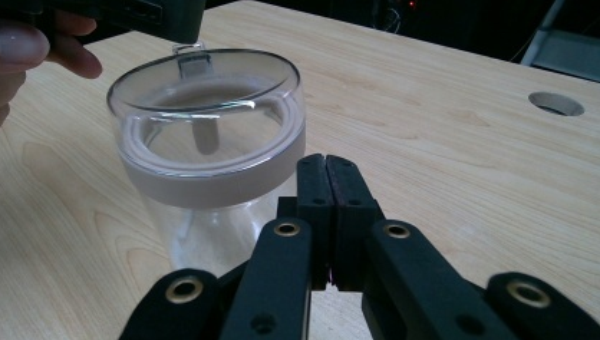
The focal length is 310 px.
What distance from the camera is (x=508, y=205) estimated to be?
22.0 centimetres

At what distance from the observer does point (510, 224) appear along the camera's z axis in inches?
8.18

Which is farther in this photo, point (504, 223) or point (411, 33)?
point (411, 33)

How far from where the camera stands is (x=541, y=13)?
1.274 meters

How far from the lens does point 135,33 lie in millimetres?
474

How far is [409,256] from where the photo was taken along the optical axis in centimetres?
6.3

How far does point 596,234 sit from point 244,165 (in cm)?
23.4

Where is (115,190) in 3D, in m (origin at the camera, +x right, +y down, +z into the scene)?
(-0.136, 0.015, 0.228)

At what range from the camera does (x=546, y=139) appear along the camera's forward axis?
0.278 metres

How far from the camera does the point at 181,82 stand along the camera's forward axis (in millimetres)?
152

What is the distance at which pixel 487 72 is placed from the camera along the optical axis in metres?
0.378

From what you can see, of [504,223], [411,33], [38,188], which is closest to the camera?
[504,223]

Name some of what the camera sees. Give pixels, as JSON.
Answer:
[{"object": "clear lid", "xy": [203, 85]}]

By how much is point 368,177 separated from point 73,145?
25.2 centimetres

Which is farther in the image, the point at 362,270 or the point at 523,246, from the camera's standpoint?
the point at 523,246

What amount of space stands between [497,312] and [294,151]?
76 mm

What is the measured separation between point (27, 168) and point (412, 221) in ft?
0.973

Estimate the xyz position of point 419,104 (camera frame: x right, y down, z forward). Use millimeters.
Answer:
(124, -68, 323)
